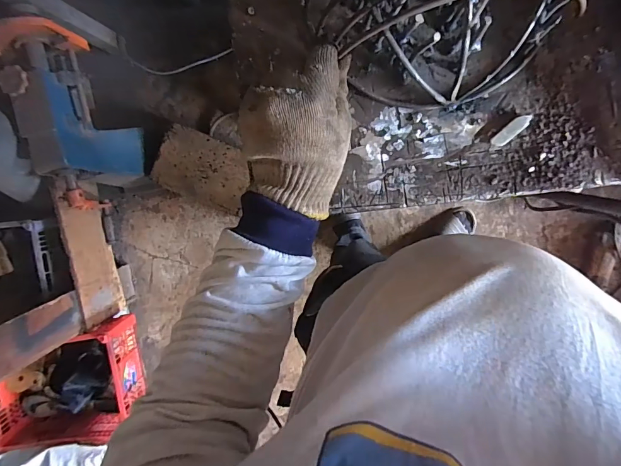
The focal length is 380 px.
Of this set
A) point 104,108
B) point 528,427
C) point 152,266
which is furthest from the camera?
point 152,266

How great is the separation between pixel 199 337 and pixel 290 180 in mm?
138

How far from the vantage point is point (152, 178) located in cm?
116.7

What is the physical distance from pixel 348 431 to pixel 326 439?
0.014 metres

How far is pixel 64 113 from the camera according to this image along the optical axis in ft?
2.907

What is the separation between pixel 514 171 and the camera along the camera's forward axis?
0.347 m

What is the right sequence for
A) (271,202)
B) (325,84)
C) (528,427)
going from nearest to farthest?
1. (528,427)
2. (325,84)
3. (271,202)

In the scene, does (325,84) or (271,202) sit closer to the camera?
(325,84)

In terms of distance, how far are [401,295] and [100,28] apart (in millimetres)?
1182

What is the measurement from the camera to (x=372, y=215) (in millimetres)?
1258

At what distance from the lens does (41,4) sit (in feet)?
2.738

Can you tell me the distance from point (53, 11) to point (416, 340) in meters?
1.115

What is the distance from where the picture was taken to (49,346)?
99.7 cm

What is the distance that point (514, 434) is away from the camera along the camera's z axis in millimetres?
212

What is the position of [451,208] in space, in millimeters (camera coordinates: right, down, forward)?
(442, -83, 1211)

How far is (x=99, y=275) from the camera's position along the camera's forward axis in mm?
1160

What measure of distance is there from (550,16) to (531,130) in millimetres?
96

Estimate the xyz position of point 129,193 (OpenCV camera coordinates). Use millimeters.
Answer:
(-623, -139, 1297)

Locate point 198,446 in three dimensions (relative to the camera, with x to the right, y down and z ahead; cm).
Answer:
(-7.3, 13.6, 26.2)

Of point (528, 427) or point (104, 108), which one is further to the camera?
point (104, 108)

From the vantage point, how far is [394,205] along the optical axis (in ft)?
1.174

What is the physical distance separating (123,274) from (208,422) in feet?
3.845

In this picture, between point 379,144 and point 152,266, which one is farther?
point 152,266
